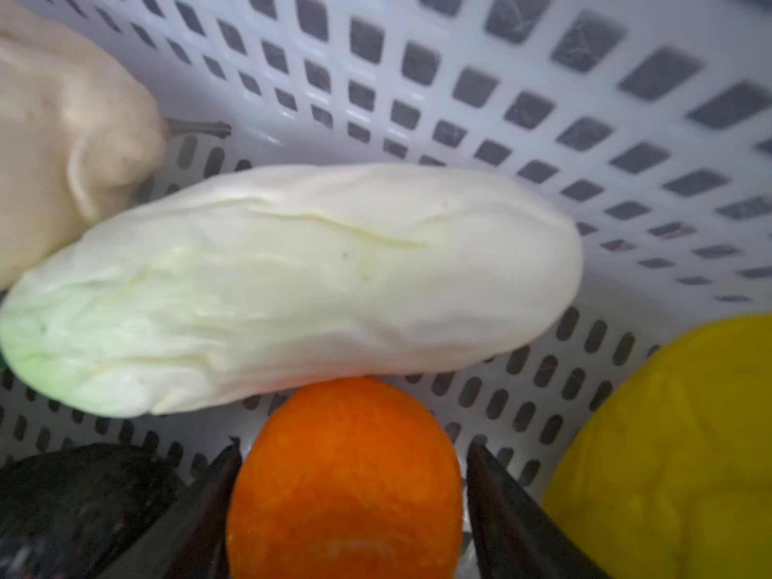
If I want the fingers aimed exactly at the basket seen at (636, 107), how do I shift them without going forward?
right: 43 millimetres; up: 87 millimetres
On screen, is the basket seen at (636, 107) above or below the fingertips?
above
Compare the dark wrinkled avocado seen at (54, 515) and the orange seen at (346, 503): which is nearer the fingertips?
the orange
